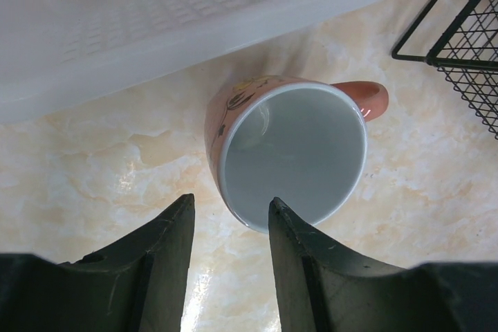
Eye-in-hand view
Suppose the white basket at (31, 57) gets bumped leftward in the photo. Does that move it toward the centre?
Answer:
no
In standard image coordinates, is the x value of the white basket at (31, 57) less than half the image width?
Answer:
yes
